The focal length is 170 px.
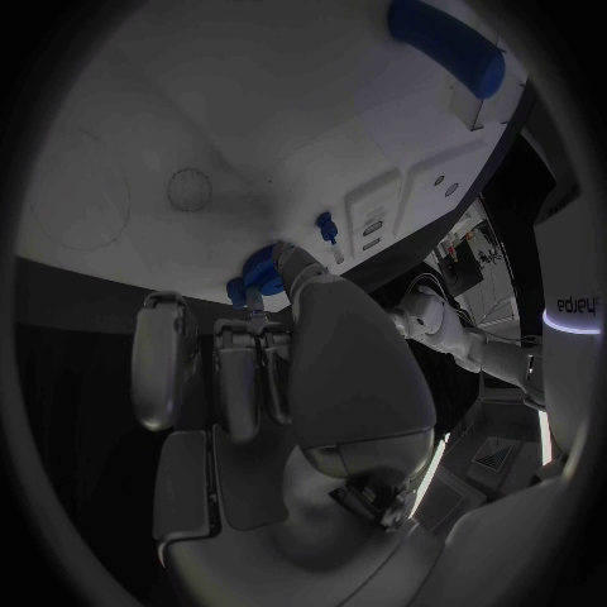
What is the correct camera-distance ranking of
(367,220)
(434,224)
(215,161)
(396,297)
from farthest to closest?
(396,297)
(434,224)
(367,220)
(215,161)

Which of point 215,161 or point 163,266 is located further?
point 163,266

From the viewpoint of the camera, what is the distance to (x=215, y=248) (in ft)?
0.369

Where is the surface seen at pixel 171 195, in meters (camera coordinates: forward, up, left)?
(0.064, 0.044, 0.065)

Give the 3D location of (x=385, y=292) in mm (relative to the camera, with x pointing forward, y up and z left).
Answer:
(1029, 54, -563)

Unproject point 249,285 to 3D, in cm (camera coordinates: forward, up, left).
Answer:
(15.1, 1.3, 4.5)

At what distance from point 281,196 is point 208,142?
54 mm

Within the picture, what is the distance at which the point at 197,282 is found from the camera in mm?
134

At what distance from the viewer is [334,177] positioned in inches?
3.97

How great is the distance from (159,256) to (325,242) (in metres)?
0.148

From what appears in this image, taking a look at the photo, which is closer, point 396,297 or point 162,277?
point 162,277

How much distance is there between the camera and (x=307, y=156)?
0.080 metres

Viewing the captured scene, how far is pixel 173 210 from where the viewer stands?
0.235 ft

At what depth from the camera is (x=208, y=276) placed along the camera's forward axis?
0.442ft

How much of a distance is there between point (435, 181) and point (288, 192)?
0.507ft

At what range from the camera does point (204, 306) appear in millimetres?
187

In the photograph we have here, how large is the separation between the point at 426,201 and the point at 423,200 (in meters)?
0.012

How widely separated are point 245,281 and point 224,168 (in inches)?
3.45

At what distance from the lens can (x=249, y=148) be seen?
0.063 meters

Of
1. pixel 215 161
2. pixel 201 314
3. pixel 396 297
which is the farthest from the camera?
pixel 396 297

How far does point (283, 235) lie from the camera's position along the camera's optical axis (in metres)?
0.135
